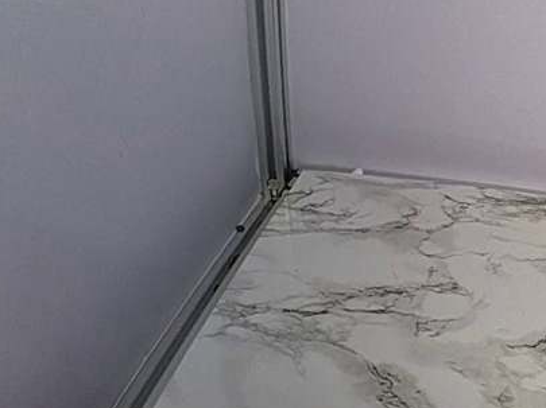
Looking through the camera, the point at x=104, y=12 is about 10.1 in away.
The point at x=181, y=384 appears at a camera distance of 10.1 in.
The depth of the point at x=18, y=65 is 8.1 in.
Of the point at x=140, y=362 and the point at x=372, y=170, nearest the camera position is the point at x=140, y=362.
